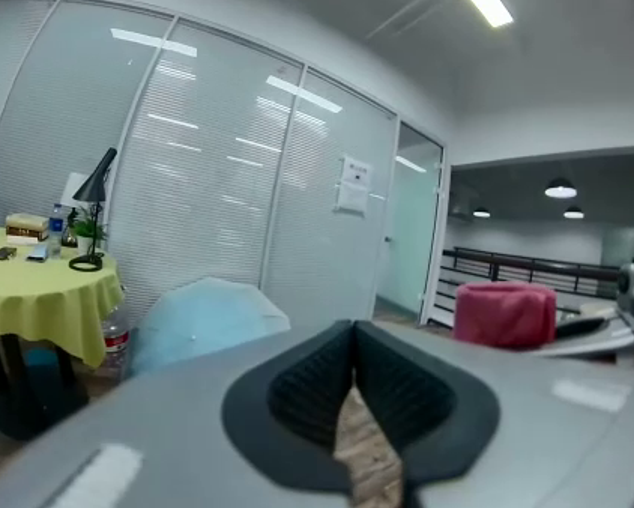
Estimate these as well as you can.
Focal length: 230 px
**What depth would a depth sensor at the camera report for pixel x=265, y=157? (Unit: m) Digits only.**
1.63

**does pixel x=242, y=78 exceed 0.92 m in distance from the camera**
yes

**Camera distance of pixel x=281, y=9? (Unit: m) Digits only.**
1.30

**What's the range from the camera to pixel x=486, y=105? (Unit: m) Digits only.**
2.10

